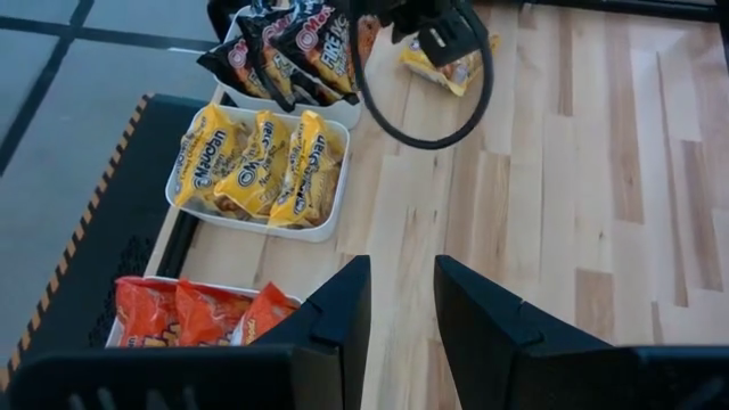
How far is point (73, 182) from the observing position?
4.582ft

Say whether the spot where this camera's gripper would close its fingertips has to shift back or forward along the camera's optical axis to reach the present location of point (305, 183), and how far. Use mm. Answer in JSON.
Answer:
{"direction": "forward", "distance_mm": 287}

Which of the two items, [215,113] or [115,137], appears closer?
[215,113]

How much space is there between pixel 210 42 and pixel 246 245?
4.908 ft

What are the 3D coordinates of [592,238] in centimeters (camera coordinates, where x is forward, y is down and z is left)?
(47.4, 3.8, -29.1)

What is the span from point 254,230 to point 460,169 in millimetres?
291

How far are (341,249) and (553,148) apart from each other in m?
0.331

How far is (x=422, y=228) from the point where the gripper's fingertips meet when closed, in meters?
0.380

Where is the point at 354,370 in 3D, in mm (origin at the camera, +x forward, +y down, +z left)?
(75, 33, 3)

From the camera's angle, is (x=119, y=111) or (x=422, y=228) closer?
(x=422, y=228)

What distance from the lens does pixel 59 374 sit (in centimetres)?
3.5

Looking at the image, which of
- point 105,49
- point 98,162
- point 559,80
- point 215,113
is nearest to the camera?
point 215,113

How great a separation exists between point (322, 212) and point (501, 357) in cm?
36.7

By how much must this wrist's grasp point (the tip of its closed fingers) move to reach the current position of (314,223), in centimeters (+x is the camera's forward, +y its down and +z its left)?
(32.0, -0.2, 7.1)

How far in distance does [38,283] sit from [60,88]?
84.1 cm

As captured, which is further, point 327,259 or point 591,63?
point 591,63

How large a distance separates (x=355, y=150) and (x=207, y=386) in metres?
0.501

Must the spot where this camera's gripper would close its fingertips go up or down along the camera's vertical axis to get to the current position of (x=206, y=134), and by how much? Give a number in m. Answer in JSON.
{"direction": "up", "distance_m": 0.103}

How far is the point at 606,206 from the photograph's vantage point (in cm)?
48.8

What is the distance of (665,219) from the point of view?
18.91 inches

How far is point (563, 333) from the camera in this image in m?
0.062

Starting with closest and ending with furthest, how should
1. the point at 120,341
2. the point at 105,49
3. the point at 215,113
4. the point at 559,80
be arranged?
1. the point at 120,341
2. the point at 215,113
3. the point at 559,80
4. the point at 105,49

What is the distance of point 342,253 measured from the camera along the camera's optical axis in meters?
0.475

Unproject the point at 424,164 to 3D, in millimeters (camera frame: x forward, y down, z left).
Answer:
(517, -62, -79)

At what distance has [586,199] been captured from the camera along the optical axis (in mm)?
492

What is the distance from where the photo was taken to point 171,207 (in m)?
0.495

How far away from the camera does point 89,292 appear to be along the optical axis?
4.077ft
